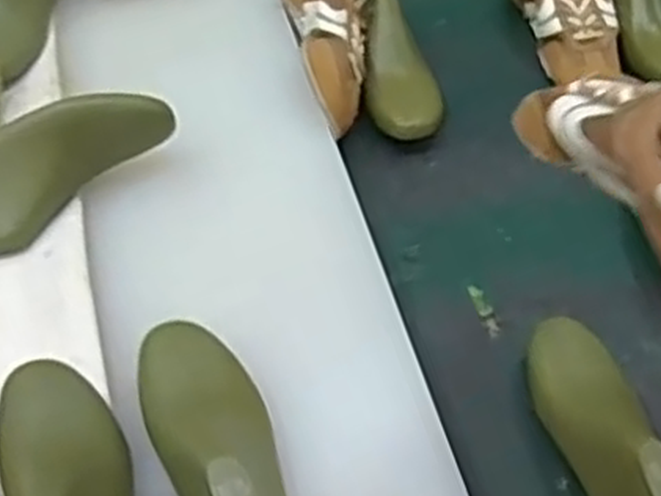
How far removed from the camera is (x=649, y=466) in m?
0.588

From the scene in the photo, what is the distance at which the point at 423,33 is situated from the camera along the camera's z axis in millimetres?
1049

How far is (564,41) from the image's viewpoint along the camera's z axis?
99.9 centimetres

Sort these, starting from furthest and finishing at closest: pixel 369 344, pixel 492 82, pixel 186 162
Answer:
1. pixel 492 82
2. pixel 186 162
3. pixel 369 344

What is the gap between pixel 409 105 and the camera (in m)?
0.936

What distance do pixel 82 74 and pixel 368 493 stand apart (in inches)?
20.74

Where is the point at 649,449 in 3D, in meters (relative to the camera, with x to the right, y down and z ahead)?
(0.208, 0.132, 0.593)

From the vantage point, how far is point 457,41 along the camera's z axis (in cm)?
104.1

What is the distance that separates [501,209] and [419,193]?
0.080m

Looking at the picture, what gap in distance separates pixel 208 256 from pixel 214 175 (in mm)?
104

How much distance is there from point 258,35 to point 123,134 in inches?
9.64

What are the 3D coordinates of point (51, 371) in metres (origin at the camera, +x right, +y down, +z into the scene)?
(-0.195, 0.087, 0.674)

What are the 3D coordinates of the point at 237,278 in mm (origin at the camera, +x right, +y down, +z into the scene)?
(-75, 26, 781)

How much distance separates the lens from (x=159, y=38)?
98.4cm

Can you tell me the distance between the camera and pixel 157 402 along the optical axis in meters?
0.648

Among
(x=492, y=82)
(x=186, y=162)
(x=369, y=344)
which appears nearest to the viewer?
(x=369, y=344)

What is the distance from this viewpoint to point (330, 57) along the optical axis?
902 millimetres

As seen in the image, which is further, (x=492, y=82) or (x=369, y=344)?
(x=492, y=82)

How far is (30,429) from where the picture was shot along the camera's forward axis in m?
0.637

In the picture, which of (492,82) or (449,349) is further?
(492,82)

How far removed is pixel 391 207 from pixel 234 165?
0.493 feet

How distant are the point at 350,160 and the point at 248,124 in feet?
0.342

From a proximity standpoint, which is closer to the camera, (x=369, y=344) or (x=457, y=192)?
(x=369, y=344)
